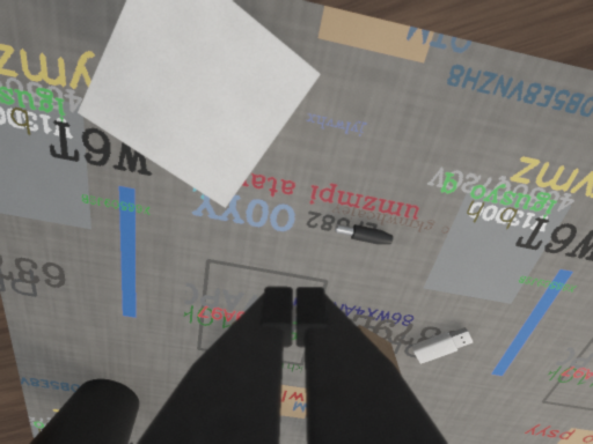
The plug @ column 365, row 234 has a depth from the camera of 20 centimeters.
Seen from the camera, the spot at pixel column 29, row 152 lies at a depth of 19 centimeters.
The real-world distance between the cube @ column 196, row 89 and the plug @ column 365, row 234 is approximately 12 centimeters.
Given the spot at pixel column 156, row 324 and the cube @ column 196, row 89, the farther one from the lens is the spot at pixel column 156, row 324.
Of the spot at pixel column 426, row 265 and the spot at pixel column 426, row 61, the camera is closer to the spot at pixel column 426, row 61.
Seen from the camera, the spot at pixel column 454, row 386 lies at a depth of 27 centimeters.
